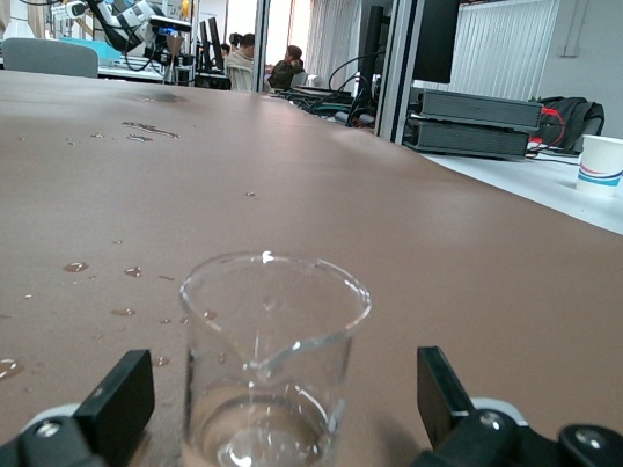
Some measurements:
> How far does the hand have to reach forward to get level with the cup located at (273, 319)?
Counting only the direction the gripper points, the cup located at (273, 319) is ahead of the jaw tips by 1.6in.
